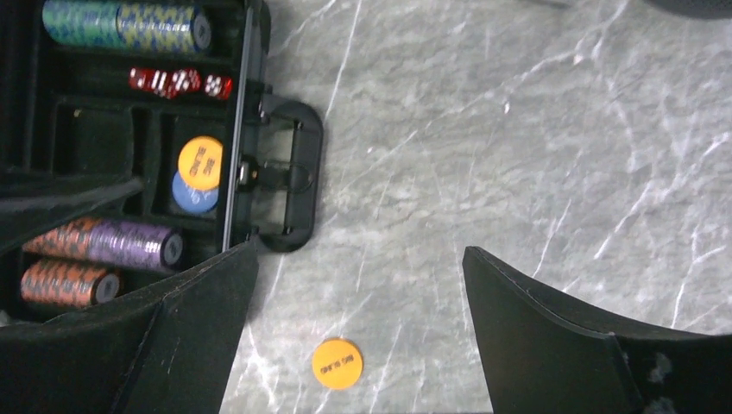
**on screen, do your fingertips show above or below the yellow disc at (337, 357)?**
above

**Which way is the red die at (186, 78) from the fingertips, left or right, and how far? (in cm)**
16.2 left

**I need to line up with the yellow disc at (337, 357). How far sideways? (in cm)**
2.8 left

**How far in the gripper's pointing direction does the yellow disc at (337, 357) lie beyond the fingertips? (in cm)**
3.6

